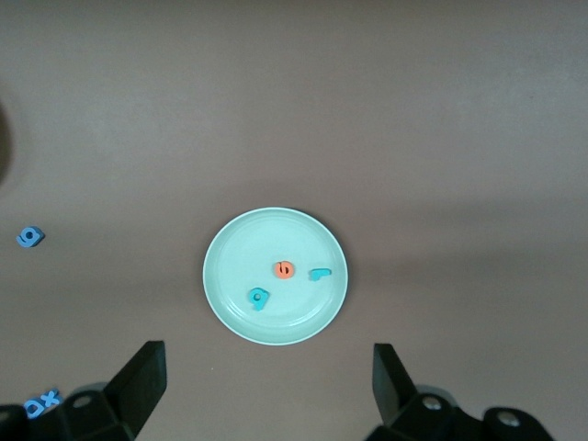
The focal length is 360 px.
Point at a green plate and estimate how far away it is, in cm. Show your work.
Location: (262, 238)
Opposite edges: (203, 276), (347, 276)
Apparent span = 347 − 203 = 144 px
Physical span ≈ 19.8 cm
Depth = focal length × physical span / apparent span = 360 × 19.8 / 144 = 49.5 cm
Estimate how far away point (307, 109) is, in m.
0.466
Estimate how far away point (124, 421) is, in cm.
11.5
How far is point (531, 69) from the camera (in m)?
0.446
